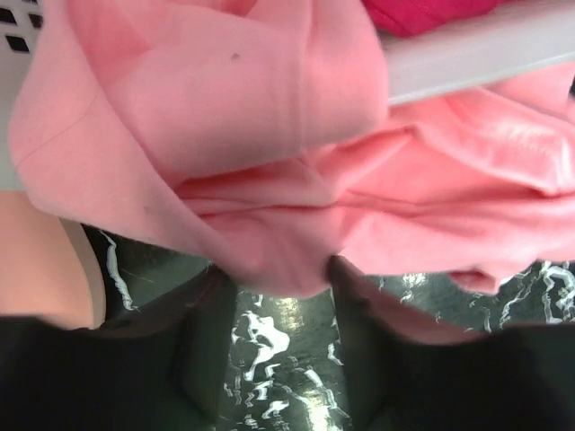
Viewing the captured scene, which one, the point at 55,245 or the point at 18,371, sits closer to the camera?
the point at 18,371

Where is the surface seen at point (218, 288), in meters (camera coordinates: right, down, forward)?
(-0.022, 0.022, 0.108)

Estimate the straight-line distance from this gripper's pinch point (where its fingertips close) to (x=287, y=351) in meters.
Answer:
0.124

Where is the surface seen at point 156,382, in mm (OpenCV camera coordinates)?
(-23, 28, 60)

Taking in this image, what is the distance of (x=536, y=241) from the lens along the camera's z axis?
16.0 centimetres

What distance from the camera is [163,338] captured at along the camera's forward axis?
0.207 ft

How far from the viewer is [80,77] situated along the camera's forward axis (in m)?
0.093

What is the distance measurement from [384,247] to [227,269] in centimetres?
6.8

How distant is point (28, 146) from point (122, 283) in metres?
0.162

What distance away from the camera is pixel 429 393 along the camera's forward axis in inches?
2.19

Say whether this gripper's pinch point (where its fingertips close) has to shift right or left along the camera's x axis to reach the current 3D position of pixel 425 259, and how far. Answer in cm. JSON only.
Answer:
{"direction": "right", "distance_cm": 6.2}

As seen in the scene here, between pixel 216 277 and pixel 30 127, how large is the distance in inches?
2.66

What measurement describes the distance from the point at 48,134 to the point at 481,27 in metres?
0.121

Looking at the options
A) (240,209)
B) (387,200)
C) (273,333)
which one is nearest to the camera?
(240,209)

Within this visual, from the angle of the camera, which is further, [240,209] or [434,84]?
[240,209]

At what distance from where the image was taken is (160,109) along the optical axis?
94 mm

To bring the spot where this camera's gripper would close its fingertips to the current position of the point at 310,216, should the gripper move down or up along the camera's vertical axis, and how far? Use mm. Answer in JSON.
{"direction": "up", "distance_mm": 20}

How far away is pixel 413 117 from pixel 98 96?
11.0 centimetres

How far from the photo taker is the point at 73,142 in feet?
0.312

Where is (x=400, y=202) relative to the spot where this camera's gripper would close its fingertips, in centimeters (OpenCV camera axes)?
(5.2, -2.7, 1.0)

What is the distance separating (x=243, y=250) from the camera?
0.412ft

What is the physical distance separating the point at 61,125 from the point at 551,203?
0.650 ft

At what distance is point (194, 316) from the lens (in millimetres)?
83

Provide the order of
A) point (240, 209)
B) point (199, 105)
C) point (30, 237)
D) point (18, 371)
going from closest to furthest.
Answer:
point (18, 371) → point (199, 105) → point (240, 209) → point (30, 237)

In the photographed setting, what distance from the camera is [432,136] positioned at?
140 mm

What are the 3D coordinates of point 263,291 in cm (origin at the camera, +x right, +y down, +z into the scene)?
(-1.0, 2.8, 13.4)

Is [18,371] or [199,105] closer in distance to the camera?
[18,371]
